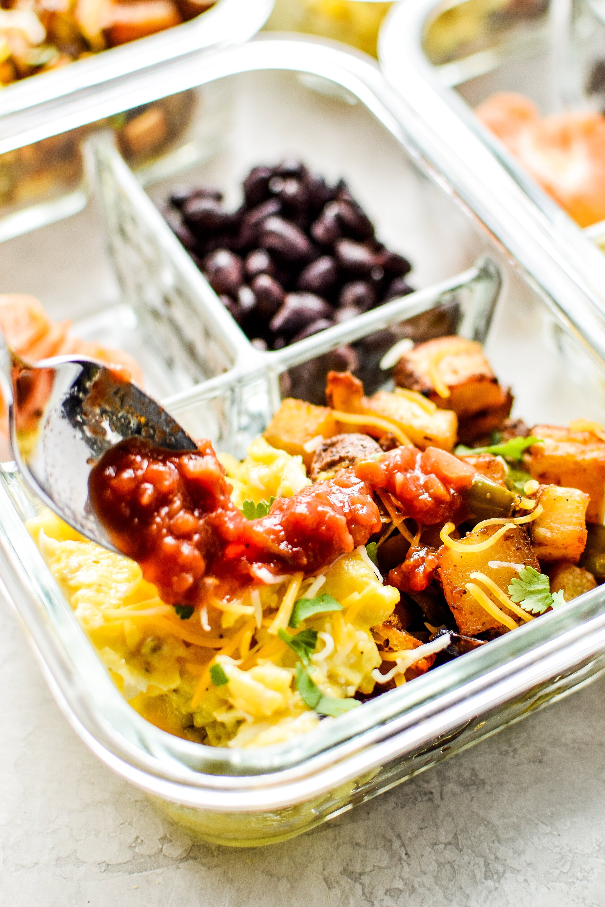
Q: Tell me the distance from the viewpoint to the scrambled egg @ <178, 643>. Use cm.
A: around 28.4 cm
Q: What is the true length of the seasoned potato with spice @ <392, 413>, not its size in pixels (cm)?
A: around 3.7 cm
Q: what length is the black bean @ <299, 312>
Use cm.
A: around 1.8 cm
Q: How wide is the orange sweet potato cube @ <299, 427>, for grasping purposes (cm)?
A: around 1.9 cm
